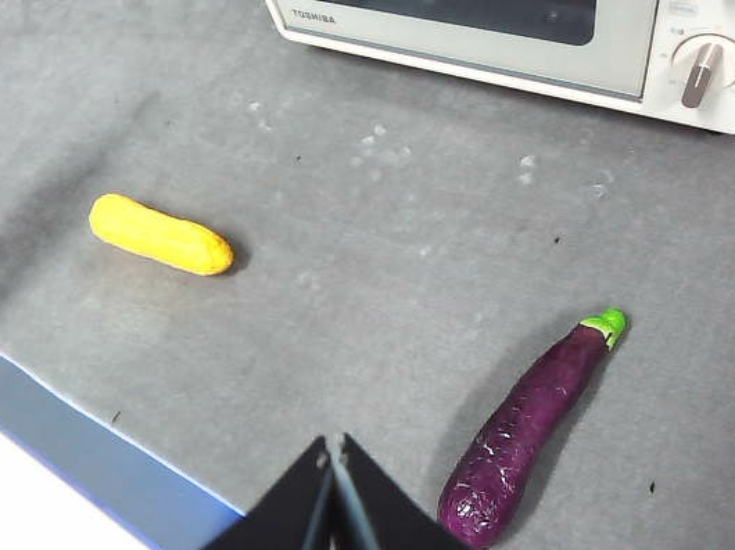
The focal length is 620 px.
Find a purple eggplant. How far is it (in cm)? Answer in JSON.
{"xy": [527, 428], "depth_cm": 33.6}
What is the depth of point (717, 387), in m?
0.350
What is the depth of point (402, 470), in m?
0.379
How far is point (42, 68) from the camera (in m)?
0.661
